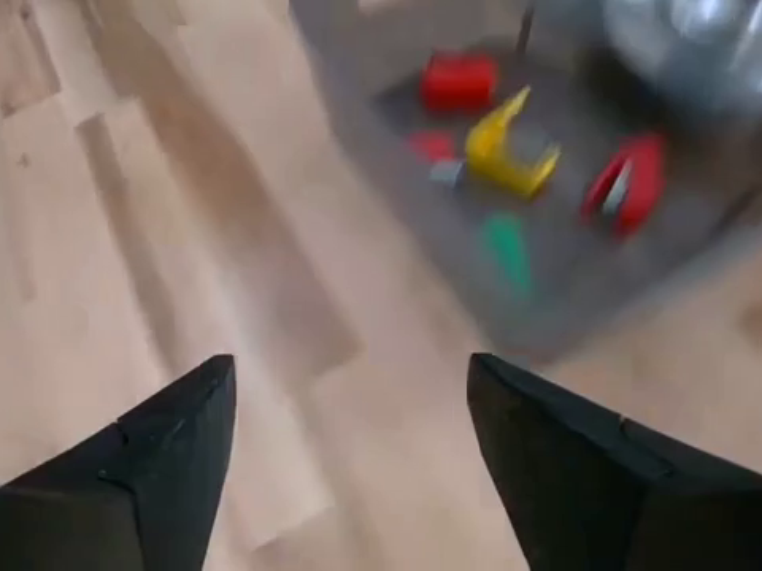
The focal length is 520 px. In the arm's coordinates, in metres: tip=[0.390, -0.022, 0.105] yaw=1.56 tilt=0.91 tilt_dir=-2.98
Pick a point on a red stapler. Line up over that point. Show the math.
Red stapler: pixel (624, 175)
Where the gripper would land: (399, 473)
Error right in the image ≈ 0.111 m
Error up in the image ≈ 0.118 m
Image right, in the arm's axes = (cos(yaw), sin(yaw)) = (cos(1.56), sin(1.56)) = (0.011, 1.000)
Image up, in the arm's axes = (-sin(yaw), cos(yaw)) = (-1.000, 0.011)
Move = error right × image right + error up × image up = 0.111 × (0.011, 1.000) + 0.118 × (-1.000, 0.011) = (-0.117, 0.112) m
Target = tip + move = (0.390, -0.022) + (-0.117, 0.112) = (0.273, 0.090) m
Distance to move = √((-0.117)² + 0.112²) = 0.162 m
Lined up already (within 0.02 m)? 0.162 ≥ 0.02, so no
